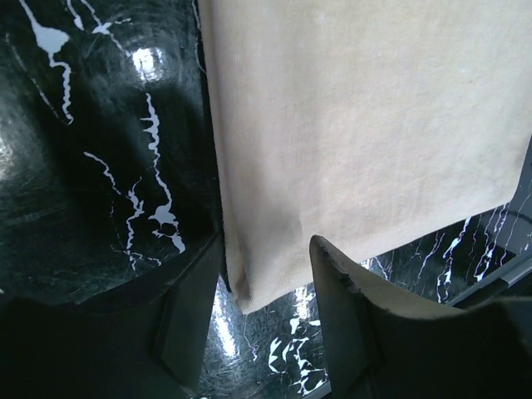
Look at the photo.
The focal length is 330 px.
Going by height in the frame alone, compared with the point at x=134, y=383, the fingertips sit higher.
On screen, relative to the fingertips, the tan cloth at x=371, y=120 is higher.
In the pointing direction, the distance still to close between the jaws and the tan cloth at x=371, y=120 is 5.1 cm.
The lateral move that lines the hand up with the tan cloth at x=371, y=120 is 5.3 cm to the right.
